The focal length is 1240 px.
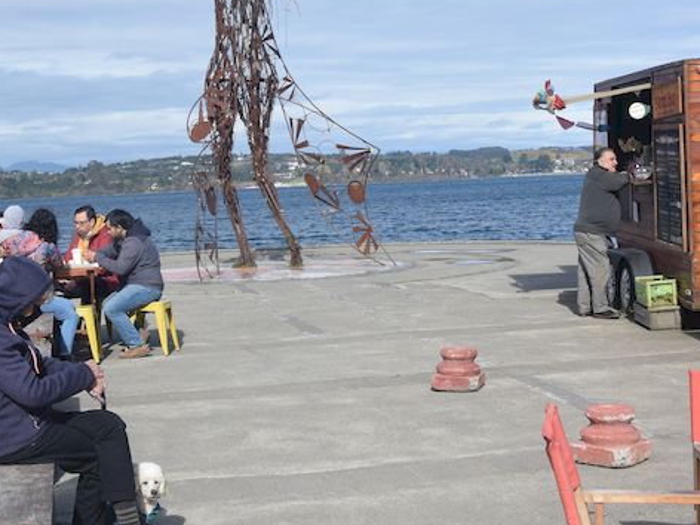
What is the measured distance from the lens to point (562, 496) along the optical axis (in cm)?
402

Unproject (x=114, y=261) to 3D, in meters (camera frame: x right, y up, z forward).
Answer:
(-2.33, 0.01, 12.30)

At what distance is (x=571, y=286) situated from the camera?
17.6 metres

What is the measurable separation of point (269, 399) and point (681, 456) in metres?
3.55

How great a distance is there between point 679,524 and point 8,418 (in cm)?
338

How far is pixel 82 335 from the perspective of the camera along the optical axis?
1352 centimetres

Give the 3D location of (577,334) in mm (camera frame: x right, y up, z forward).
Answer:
(2379, -748, 13019)

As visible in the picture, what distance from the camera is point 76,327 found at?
12.2 meters

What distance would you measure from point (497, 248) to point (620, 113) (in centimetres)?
948

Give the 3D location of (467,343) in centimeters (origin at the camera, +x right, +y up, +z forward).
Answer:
(119, -81, 1259)

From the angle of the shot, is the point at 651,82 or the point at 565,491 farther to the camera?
the point at 651,82

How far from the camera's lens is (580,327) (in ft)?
44.5

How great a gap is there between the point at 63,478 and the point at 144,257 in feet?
15.8

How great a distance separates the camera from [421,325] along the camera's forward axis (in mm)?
14078

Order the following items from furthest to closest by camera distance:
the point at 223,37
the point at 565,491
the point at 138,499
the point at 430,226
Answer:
the point at 430,226 → the point at 223,37 → the point at 138,499 → the point at 565,491

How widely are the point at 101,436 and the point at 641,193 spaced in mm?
9932

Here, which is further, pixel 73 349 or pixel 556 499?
pixel 73 349

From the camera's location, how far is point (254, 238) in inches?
2182

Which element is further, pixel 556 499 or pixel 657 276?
pixel 657 276

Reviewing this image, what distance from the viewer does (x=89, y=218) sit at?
14439mm

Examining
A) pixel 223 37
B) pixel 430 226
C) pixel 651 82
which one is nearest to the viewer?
pixel 651 82

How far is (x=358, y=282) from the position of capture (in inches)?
756

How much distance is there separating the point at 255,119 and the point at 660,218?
321 inches
